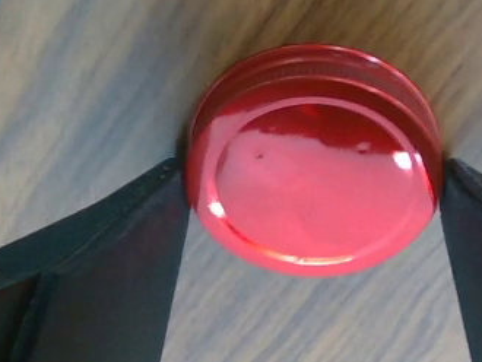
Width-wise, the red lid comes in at 2.3 in.
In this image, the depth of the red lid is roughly 5.2 in.
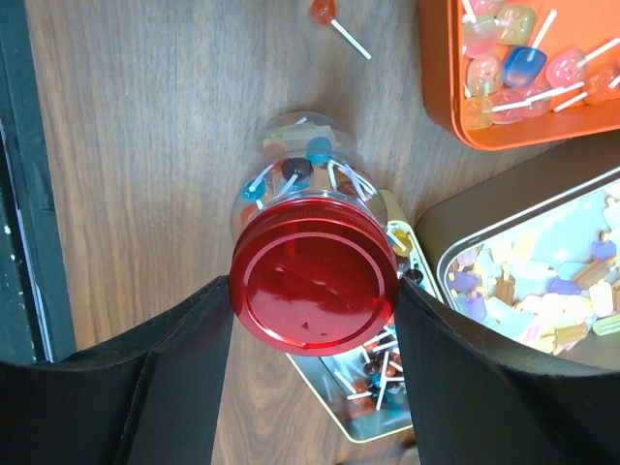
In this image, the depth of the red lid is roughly 5.4 in.
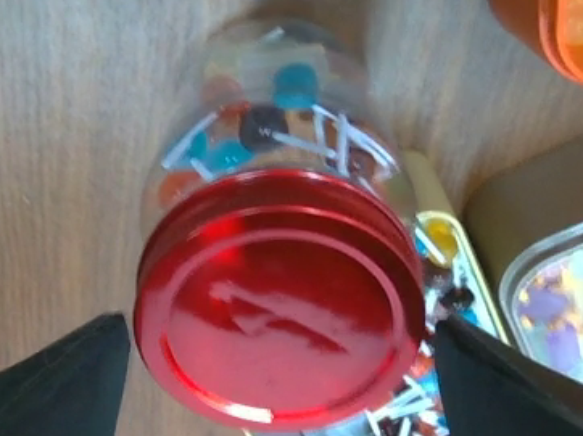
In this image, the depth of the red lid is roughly 5.2 in.
